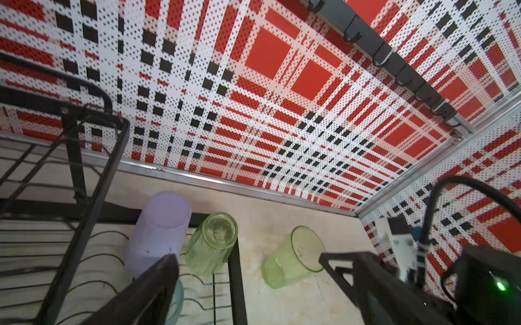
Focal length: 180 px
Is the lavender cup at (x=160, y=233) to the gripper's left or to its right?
left
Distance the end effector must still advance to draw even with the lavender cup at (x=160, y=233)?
approximately 10.8 centimetres
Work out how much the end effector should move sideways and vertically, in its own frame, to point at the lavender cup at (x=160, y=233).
left 13.2 centimetres, then down 9.6 centimetres
